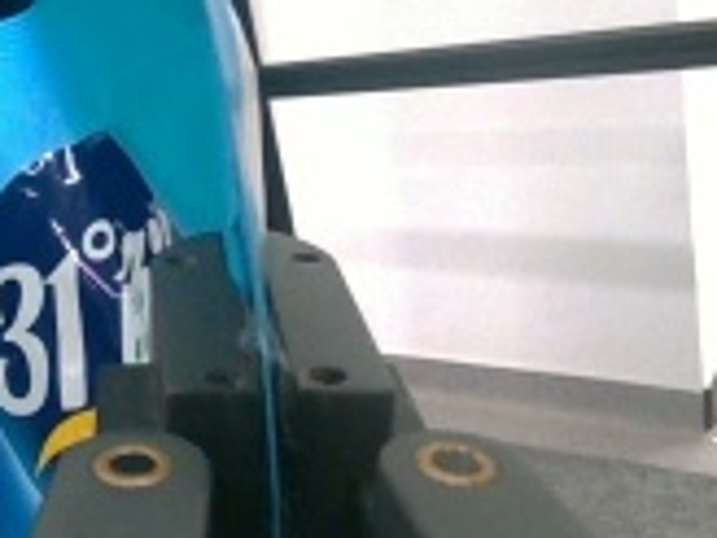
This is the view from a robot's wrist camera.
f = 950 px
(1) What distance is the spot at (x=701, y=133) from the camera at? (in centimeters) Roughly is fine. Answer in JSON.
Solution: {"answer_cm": 168}
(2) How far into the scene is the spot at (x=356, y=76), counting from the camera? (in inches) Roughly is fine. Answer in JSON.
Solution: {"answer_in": 46}
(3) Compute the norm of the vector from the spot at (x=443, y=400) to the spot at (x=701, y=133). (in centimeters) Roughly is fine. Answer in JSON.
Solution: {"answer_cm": 67}
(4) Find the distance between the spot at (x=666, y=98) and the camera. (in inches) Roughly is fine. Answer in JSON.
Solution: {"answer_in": 63}
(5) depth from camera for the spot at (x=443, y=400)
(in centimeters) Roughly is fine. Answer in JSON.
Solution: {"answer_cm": 196}
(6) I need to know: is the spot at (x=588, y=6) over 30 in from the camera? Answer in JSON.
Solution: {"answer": true}
